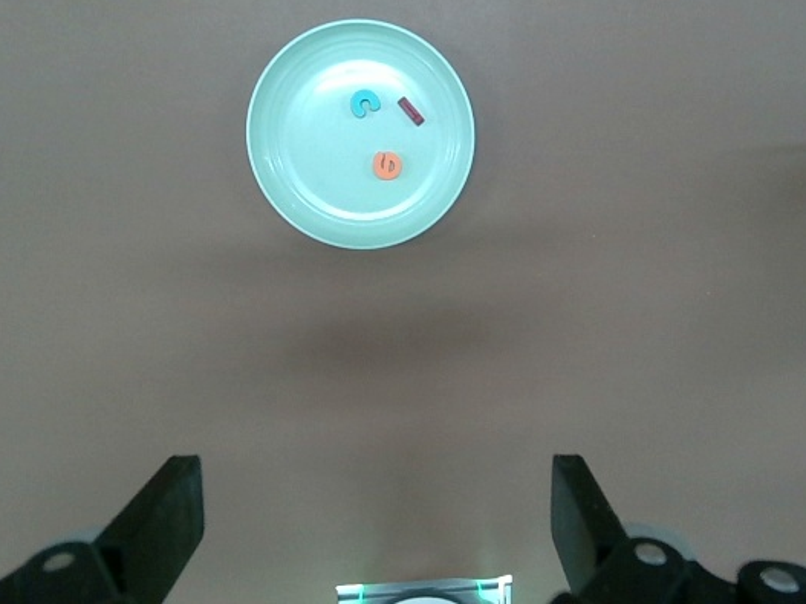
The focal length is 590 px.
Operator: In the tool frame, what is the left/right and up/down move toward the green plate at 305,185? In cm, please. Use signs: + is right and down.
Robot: -9.1, -8.2
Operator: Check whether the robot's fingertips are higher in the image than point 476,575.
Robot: yes
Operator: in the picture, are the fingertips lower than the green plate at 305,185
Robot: yes
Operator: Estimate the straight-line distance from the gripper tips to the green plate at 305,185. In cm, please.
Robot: 40.0
